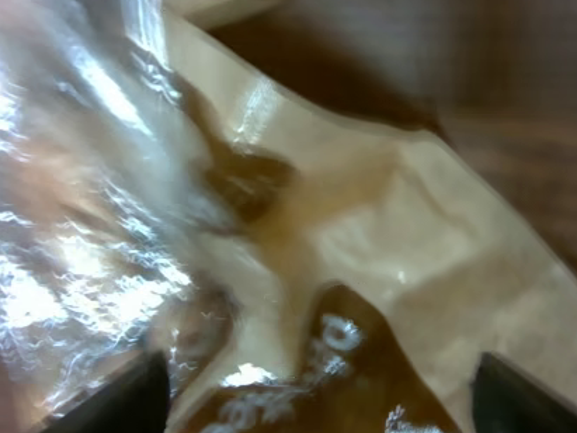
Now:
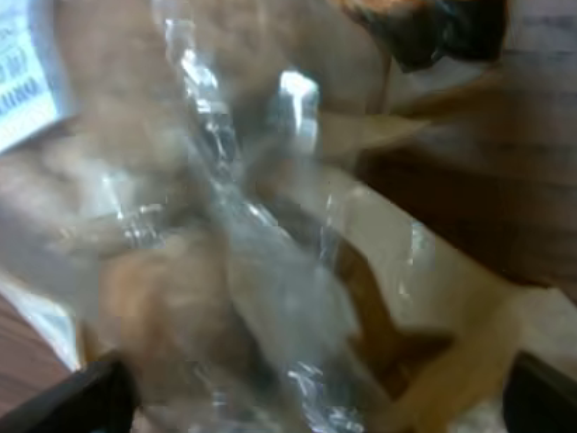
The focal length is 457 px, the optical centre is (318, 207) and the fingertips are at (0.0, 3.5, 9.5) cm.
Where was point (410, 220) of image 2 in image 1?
[257, 72]
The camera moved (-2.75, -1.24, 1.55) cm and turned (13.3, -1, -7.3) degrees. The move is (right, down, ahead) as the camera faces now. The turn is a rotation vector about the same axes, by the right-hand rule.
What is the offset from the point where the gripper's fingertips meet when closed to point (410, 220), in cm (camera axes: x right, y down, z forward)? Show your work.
In image 1: (257, 72)
Lens distortion: small
With the camera's turn undone = (257, 72) rotated by (-13.3, 1, 7.3) degrees = (278, 176)
Parallax in x = 278 - 410 = -132 px
Pixels from centre = 278 - 318 = -40 px
Depth = (focal length × move right - pixels from centre × move ahead) / parallax = (457 × (-2.75) - (-40) × 1.55) / (-132) = (-1256.75 - (-62)) / (-132) = -1194.75 / (-132) = 9.1 cm
Right of the camera = (x - centre x) × depth / focal length = (410 - 318) × 9.1 / 457 = 1.8 cm
Down from the camera = (y - centre y) × depth / focal length = (220 - 207) × 9.1 / 457 = 0.3 cm
From the fingertips = (right, down, depth) - fingertips = (1.8, 0.3, 9.1) - (0.0, 3.5, 9.5) = (1.8, -3.2, -0.4) cm
Between the fingers? no
